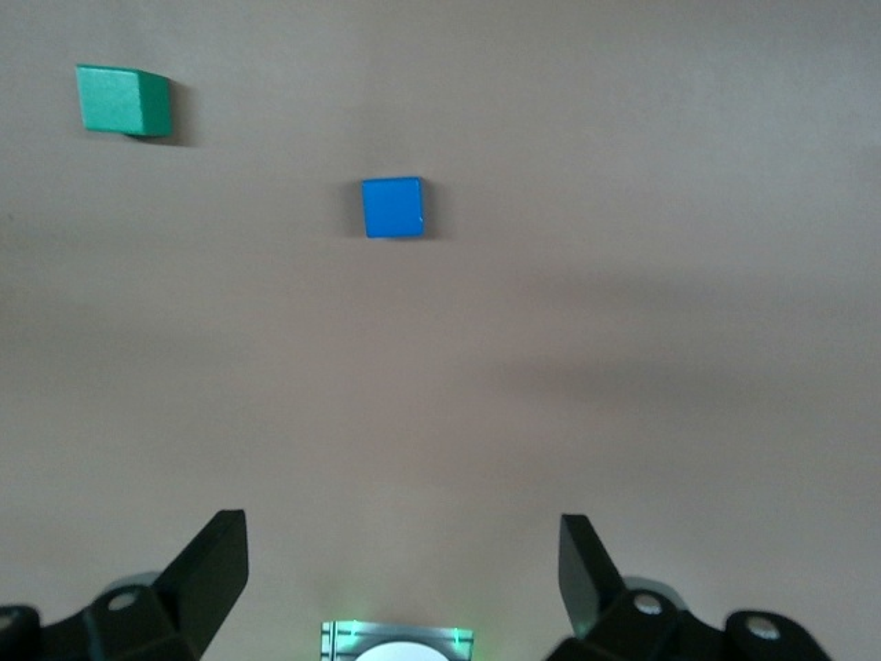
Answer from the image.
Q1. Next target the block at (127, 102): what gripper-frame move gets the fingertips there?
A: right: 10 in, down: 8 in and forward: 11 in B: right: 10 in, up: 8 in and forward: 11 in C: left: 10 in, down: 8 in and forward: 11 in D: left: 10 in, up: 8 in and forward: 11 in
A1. D

